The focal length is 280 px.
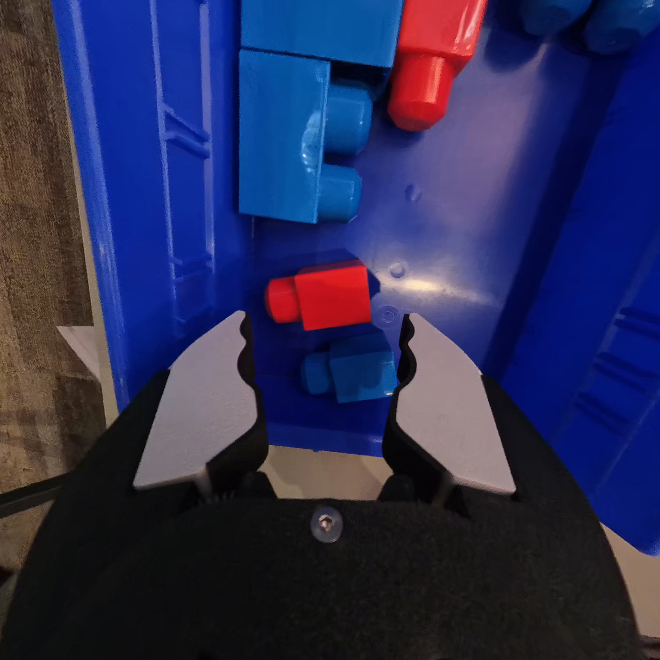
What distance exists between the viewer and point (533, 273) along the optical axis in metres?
0.17

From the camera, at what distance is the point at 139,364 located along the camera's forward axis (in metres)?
0.09

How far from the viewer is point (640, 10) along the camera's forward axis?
11.1 cm

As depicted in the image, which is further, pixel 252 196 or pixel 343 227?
pixel 343 227

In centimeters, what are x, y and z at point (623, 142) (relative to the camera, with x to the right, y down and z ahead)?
(14.3, -9.2, 13.5)

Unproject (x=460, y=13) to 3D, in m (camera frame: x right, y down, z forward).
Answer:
(0.051, -0.124, 0.109)

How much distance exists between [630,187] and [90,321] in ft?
4.17

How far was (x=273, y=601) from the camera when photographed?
0.04 metres

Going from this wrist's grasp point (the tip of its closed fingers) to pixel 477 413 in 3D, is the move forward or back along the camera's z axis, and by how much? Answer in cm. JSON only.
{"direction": "back", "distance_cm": 6.8}

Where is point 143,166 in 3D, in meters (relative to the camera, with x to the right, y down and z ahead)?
(-0.055, -0.048, 0.082)

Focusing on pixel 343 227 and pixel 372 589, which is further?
pixel 343 227

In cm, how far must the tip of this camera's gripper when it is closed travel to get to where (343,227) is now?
5.8

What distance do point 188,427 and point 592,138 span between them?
9.11 inches

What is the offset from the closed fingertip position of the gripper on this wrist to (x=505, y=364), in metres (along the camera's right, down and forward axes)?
(0.126, 0.032, 0.053)

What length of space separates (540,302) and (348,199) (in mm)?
138

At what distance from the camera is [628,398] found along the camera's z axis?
0.13 meters

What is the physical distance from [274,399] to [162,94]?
0.503 feet

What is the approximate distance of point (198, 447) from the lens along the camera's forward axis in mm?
66

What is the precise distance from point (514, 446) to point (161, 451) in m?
0.09

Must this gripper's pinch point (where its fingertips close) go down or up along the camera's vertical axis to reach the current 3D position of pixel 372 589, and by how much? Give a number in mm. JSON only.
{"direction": "down", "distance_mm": 47}

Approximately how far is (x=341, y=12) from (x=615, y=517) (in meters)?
0.25

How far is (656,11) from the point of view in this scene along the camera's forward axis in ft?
0.36

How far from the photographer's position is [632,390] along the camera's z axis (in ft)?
0.41

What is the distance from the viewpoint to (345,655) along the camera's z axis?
3.7cm

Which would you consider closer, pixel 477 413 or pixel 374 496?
pixel 477 413

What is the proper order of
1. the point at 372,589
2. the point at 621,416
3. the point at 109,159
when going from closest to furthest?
the point at 372,589
the point at 109,159
the point at 621,416

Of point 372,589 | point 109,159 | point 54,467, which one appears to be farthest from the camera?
point 54,467
